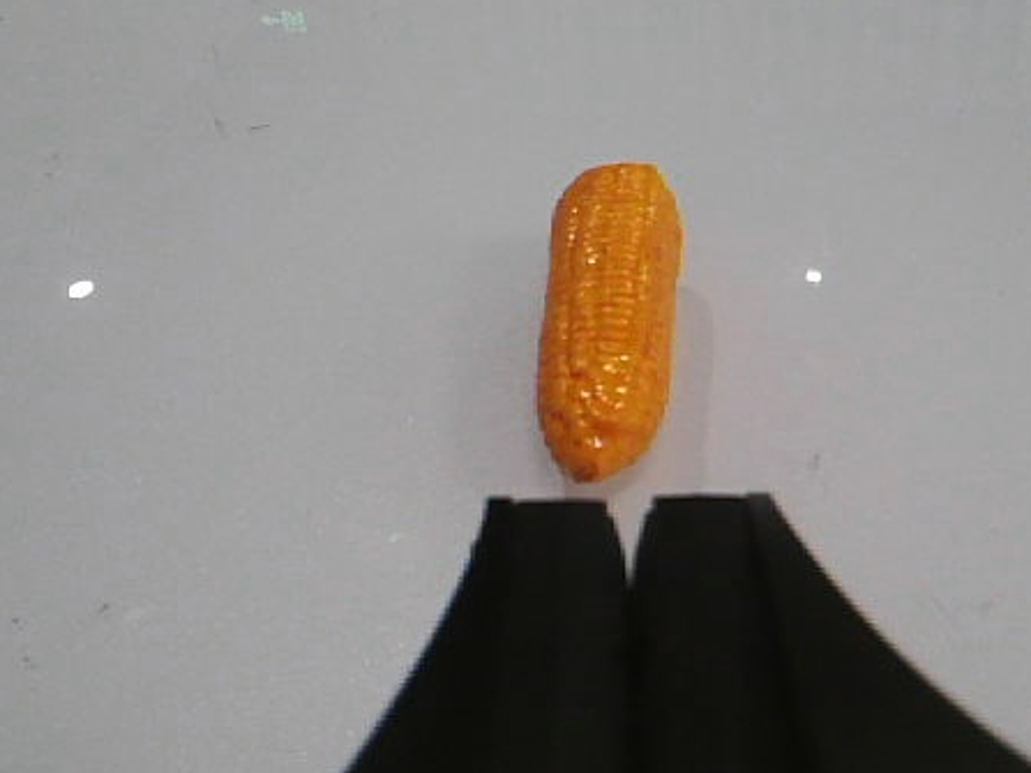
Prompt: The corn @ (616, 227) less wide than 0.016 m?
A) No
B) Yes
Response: A

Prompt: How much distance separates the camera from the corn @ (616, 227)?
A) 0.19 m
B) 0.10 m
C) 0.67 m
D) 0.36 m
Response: D

